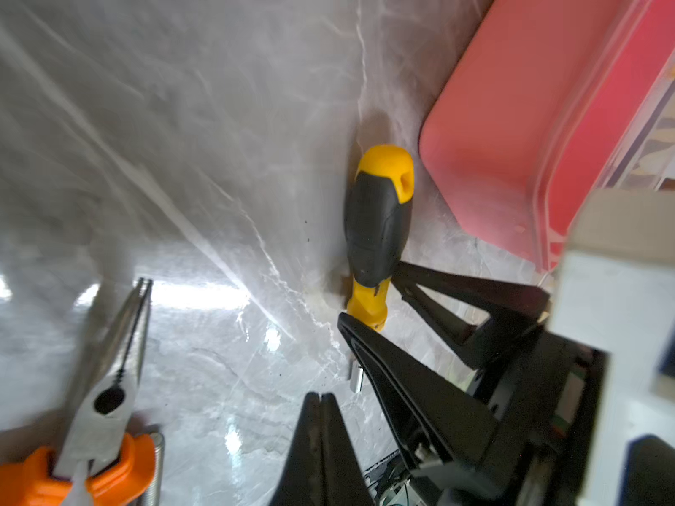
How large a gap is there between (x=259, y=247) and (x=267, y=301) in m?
0.03

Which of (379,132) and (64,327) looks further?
(379,132)

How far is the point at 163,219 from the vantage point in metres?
0.10

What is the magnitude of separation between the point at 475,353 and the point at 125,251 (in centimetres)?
18.2

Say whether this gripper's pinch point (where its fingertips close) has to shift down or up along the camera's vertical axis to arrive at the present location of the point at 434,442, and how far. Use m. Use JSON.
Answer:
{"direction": "down", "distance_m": 0.019}

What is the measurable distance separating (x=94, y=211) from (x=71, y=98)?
30 millimetres

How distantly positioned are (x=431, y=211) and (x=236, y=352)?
16.6 cm

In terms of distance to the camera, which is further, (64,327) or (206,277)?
(206,277)

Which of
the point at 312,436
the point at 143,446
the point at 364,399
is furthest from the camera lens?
the point at 364,399

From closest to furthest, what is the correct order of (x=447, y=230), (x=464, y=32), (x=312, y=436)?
1. (x=312, y=436)
2. (x=464, y=32)
3. (x=447, y=230)

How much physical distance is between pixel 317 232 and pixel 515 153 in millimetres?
106

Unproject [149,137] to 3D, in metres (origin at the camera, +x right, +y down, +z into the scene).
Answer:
(-0.060, -0.034, 0.086)

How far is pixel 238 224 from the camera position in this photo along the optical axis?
0.389 ft

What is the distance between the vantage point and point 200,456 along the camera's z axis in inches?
6.22

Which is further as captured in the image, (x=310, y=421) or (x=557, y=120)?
(x=557, y=120)

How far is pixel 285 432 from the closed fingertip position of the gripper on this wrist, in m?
0.14

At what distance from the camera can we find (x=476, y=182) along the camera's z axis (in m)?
0.16

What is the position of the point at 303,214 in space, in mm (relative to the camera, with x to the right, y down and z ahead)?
(-18, -18, 140)

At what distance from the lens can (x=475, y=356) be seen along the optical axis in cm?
17.4

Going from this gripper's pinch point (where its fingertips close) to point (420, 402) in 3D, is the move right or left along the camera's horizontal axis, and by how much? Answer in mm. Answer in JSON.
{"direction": "right", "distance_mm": 40}

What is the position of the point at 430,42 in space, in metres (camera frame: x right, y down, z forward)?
(0.048, -0.104, 0.153)

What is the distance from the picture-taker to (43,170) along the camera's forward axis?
0.238 ft

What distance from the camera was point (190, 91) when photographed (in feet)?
0.29

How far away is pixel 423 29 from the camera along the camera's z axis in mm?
146

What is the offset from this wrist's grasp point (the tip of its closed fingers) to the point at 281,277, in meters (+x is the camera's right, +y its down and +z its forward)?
(-0.022, -0.038, 0.052)

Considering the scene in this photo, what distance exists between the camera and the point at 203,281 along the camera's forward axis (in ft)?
0.39

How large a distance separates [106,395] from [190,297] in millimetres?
41
